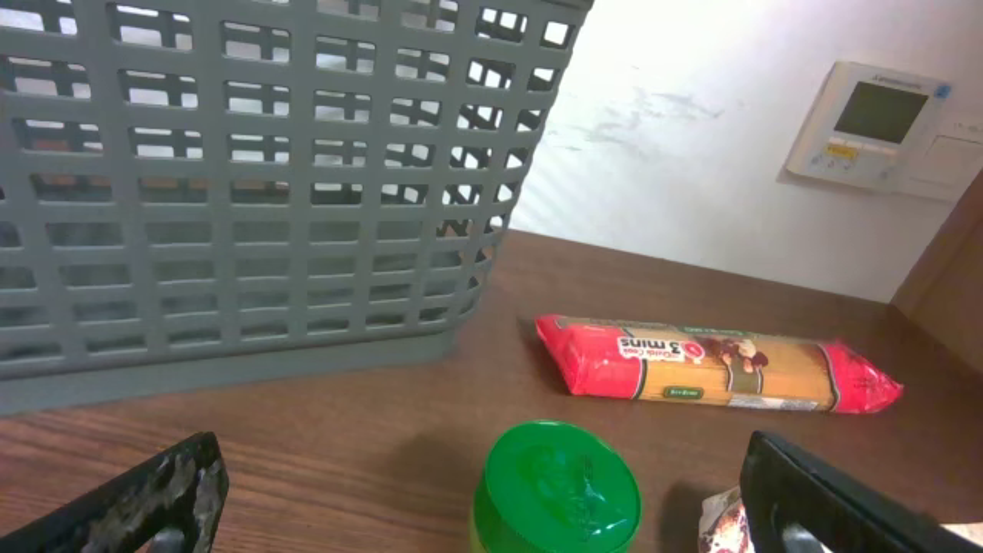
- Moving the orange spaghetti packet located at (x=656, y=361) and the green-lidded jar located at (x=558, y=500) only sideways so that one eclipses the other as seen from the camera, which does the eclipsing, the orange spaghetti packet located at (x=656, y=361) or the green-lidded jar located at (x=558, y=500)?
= the green-lidded jar
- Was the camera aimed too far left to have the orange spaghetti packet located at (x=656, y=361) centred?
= yes
